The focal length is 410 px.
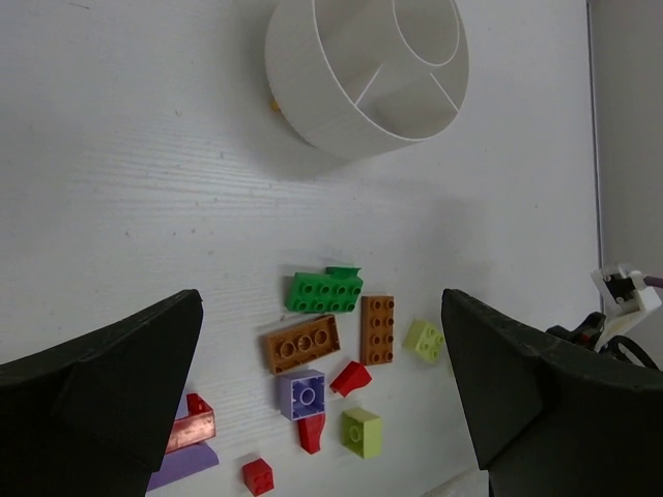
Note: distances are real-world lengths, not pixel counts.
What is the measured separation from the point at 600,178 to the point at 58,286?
753 mm

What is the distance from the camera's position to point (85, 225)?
25.5 centimetres

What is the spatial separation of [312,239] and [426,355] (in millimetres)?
164

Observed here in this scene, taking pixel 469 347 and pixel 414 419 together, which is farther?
pixel 414 419

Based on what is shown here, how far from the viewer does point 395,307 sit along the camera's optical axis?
40.0cm

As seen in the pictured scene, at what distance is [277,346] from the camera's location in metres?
0.320

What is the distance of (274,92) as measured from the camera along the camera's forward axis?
30.7 centimetres

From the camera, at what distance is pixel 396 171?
1.327ft

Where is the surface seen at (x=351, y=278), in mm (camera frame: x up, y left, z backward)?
(-21, -15, -352)

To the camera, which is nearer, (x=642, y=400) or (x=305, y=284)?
(x=642, y=400)

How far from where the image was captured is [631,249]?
2.223ft

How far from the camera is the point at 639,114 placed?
0.662 metres

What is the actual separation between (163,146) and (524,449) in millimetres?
279

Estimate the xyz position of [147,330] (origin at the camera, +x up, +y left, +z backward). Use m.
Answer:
(-0.021, 0.051, -0.110)

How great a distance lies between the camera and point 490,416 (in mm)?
105

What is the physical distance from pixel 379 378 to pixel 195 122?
10.84 inches

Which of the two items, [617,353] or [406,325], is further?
[406,325]

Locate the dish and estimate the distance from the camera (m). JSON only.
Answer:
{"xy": [363, 74], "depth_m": 0.278}
